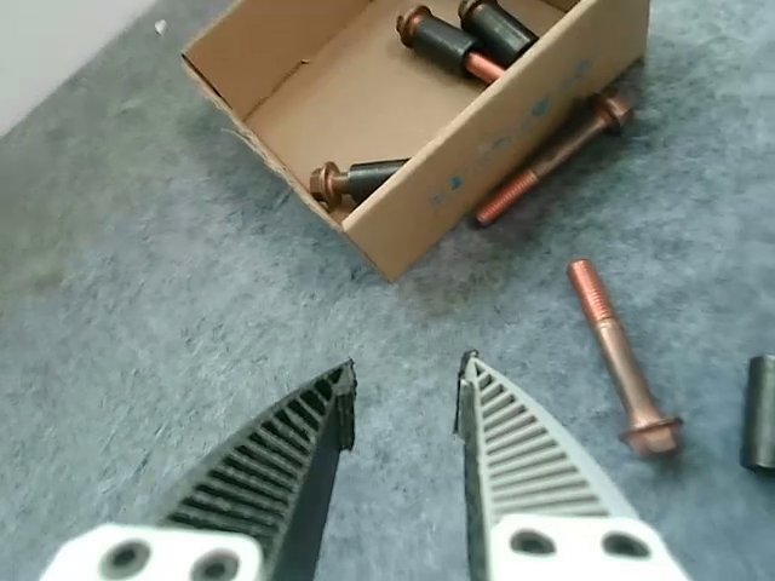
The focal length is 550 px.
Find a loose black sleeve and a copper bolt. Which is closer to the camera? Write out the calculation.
Loose black sleeve: at (761, 413), depth ≈ 16.3 cm
Copper bolt: at (619, 356), depth ≈ 18.7 cm
Compare the depths: 16.3 < 18.7
Closer to the camera: loose black sleeve
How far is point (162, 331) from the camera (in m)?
0.277
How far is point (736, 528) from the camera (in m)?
0.165
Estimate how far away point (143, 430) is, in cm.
25.9
